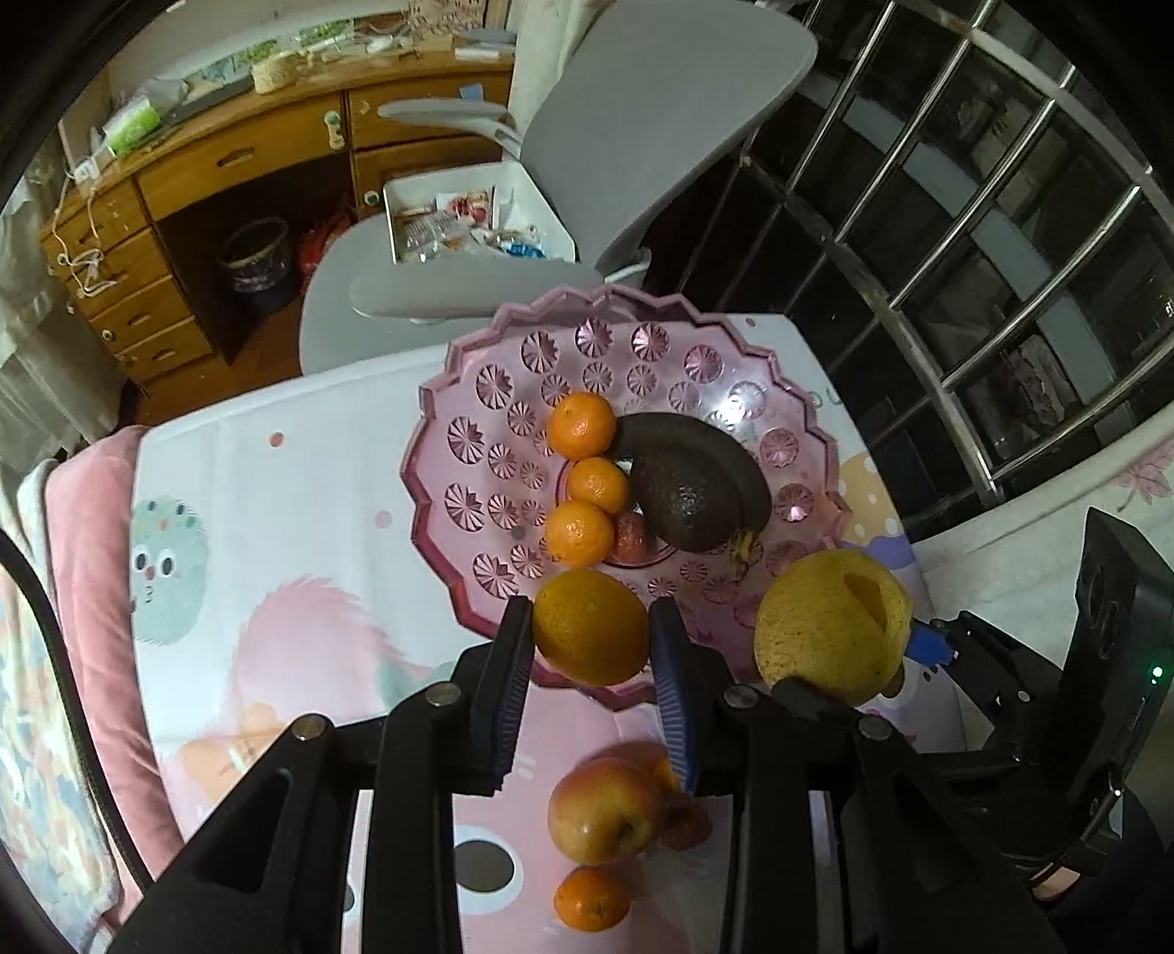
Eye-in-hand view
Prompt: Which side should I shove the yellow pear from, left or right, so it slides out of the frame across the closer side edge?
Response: left

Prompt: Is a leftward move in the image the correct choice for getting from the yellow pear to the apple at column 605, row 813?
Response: yes

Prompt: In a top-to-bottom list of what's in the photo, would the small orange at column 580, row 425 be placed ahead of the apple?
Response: yes

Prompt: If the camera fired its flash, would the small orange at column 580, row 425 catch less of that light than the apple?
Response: yes

